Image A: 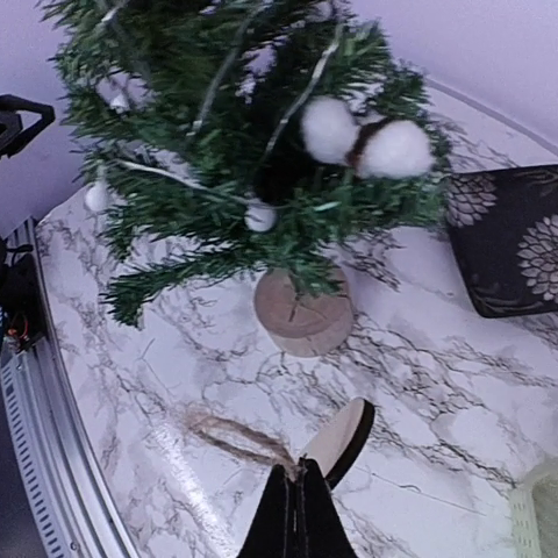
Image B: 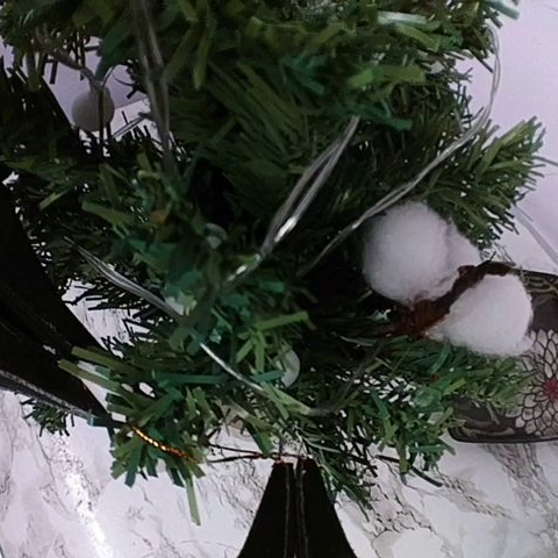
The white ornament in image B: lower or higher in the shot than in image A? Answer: Lower.
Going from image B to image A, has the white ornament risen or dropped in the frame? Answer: Risen.
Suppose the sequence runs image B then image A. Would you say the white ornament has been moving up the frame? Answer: Yes.
